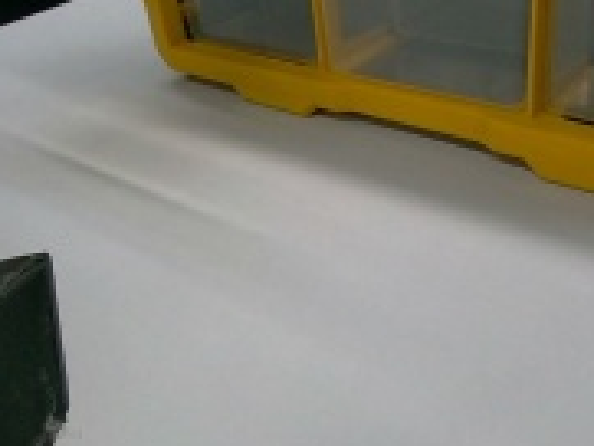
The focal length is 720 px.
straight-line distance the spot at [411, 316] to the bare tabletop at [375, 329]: 0.6 inches
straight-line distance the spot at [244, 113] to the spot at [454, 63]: 5.3 inches
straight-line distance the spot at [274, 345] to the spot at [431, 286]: 2.4 inches
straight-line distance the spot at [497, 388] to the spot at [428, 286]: 2.1 inches
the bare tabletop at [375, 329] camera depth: 9.6 inches
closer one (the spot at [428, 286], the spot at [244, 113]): The spot at [428, 286]
